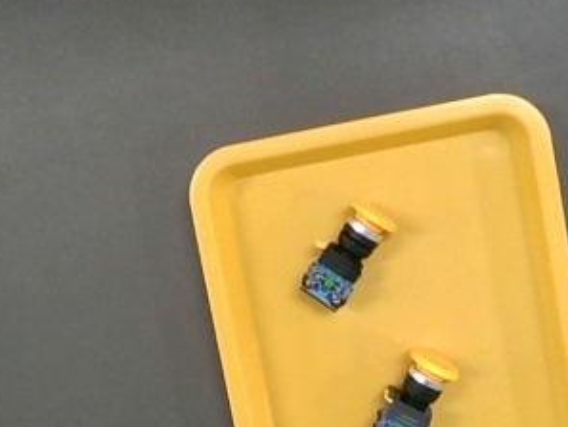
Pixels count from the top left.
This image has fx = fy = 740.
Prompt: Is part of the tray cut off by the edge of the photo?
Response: Yes, the tray runs out of view at the bottom of the photo.

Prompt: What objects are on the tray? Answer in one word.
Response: Buttons

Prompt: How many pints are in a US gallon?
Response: There are eight pints in a US gallon.

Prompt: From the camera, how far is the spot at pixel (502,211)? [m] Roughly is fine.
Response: 0.56

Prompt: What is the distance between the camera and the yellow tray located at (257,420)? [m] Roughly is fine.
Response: 0.56

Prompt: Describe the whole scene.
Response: A yellow tray with rounded corners and a raised rim sits on a plain dark grey surface. Two push-button switches with yellow caps and black bodies lie on it, and the lower one is partly cut off by the bottom of the photo.

